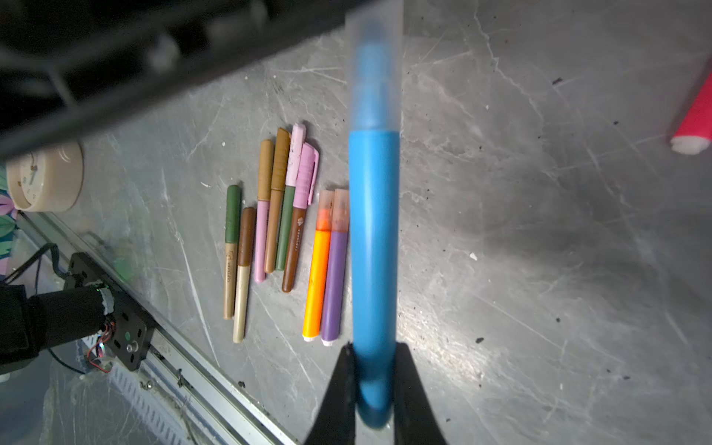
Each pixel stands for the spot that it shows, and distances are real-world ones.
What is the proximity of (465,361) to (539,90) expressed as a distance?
0.20m

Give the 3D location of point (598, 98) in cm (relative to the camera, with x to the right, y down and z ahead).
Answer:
(15.3, -7.4, 16.9)

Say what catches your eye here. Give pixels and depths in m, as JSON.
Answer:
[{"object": "blue pen", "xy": [373, 239], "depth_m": 0.072}]

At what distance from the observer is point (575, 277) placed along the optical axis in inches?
6.81

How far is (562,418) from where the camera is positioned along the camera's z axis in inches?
6.88

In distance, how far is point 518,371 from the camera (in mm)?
184

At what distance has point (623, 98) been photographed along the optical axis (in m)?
0.17

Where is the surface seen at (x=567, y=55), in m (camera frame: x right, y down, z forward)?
(0.137, -0.105, 0.176)

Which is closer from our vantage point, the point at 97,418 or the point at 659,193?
the point at 659,193

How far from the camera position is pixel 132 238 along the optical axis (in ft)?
1.13

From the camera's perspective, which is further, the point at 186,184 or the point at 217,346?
the point at 186,184

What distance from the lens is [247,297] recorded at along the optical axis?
0.881 feet

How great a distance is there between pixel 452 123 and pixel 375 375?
0.18 metres

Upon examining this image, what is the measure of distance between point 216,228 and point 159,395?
21.5 centimetres

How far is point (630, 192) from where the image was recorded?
163mm

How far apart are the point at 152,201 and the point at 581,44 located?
0.47 meters

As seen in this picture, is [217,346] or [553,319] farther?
[217,346]

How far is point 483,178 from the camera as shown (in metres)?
0.19
